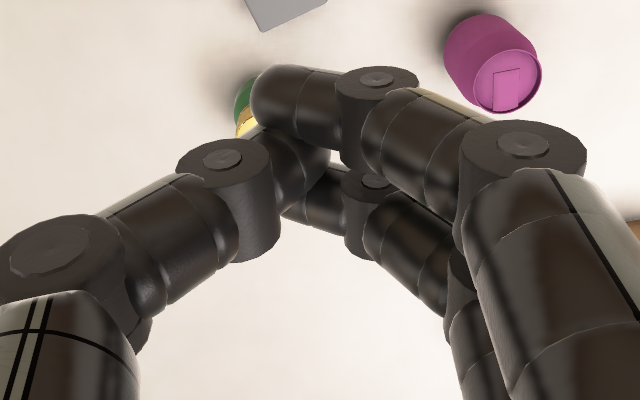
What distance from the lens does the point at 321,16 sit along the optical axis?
31.4 cm

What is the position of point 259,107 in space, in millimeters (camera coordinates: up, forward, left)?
(19, 111, 13)

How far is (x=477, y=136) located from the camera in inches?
3.18

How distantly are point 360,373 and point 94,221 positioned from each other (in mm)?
458

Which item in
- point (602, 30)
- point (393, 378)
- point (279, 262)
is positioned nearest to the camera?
point (602, 30)

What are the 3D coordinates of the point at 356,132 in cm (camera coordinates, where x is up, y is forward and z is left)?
(1.3, 10.1, -0.7)

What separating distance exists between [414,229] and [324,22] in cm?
24.2

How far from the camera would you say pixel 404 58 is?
332 millimetres

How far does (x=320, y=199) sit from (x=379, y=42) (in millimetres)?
231

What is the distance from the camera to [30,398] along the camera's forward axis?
6.0 cm

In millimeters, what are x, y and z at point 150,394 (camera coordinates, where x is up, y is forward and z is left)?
(-185, 507, 161)

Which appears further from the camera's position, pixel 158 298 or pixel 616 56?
pixel 616 56

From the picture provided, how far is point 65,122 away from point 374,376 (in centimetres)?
35.2

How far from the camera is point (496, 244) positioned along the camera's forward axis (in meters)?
0.07

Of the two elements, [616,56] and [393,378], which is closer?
[616,56]

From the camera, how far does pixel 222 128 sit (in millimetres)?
352

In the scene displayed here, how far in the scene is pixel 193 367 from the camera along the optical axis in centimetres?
48.9

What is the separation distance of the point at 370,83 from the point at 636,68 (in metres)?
0.32

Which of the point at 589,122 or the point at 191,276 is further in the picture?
the point at 589,122

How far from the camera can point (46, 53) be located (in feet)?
1.04

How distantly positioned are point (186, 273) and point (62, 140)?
0.30 m

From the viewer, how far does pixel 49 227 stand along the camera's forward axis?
87mm

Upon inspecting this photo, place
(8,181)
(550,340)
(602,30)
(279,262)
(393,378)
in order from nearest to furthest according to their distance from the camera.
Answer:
(550,340), (602,30), (8,181), (279,262), (393,378)
